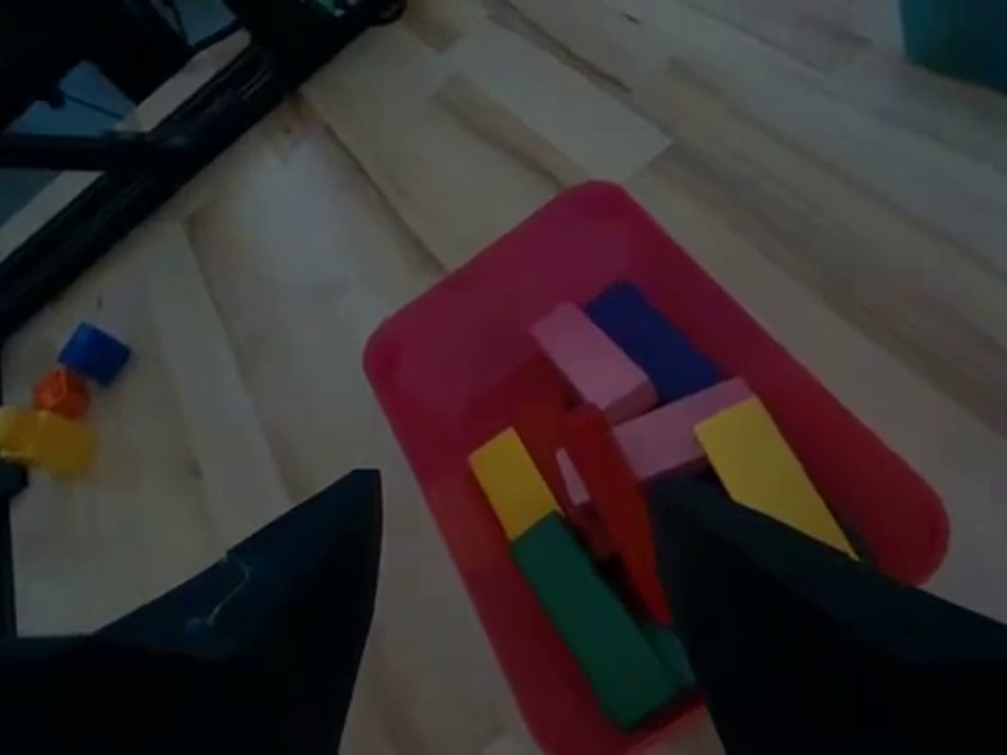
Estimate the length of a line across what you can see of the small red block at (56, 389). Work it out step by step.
Real span ≈ 3.7 cm
Endpoints: (37, 384), (89, 399)
Span in the image = √((89 - 37)² + (399 - 384)²) = 54 px
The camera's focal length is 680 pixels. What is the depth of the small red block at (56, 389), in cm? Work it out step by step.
Depth = focal length · real span / span in the image = 680 · 3.7 / 54 = 46.6 cm
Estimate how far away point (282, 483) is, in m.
0.37
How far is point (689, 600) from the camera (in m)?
0.09
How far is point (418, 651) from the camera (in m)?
0.29
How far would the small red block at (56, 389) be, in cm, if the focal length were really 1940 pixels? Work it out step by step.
Depth = focal length · real span / span in the image = 1940 · 3.7 / 54 = 132.9 cm
